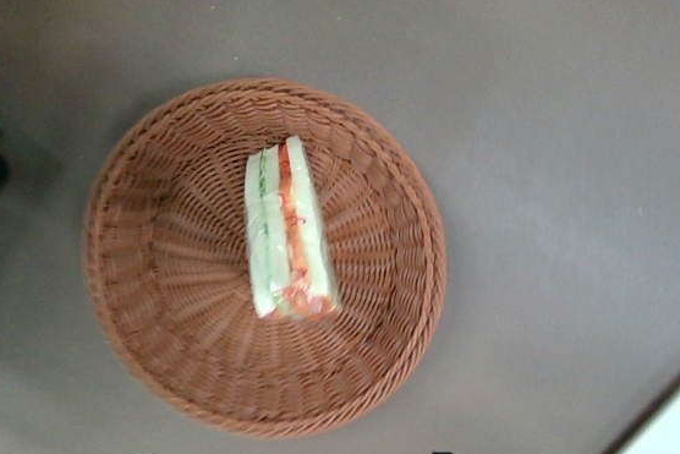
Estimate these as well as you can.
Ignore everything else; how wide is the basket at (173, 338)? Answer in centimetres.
approx. 28.7 centimetres

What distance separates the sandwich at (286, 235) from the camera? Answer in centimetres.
approx. 32.3 centimetres

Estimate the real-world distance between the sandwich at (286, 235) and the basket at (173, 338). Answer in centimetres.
approx. 17.9 centimetres

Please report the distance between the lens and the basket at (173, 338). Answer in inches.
approx. 16.8 inches

